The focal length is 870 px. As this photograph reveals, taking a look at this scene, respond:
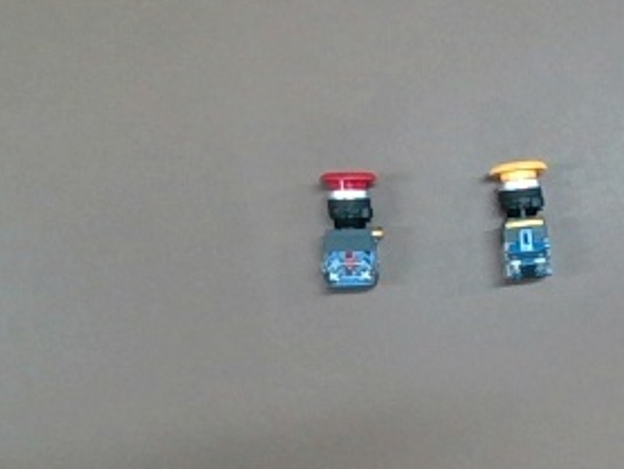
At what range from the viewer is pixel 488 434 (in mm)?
589

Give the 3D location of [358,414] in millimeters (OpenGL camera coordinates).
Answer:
(33, -127, -605)

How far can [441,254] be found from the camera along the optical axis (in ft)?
1.97

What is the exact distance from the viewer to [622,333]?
577mm

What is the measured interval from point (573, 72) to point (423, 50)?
0.10 metres

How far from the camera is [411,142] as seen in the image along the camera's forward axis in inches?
23.99

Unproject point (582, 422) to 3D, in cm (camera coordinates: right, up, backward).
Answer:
(18.8, -13.1, -57.8)

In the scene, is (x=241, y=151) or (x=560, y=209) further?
(x=241, y=151)

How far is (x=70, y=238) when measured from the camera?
646mm

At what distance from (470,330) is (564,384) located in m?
0.08

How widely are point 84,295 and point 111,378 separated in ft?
0.20

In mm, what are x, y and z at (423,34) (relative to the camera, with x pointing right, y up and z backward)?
(78, 136, -612)

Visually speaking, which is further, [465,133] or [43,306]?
[43,306]

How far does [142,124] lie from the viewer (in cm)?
64.2

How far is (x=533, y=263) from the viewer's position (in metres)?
0.56

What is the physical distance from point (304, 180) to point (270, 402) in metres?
0.16

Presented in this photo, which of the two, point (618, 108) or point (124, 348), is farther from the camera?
point (124, 348)

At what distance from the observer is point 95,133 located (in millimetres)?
647

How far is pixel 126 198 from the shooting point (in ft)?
2.10

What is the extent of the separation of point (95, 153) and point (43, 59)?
75 mm

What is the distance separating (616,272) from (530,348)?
0.260 feet
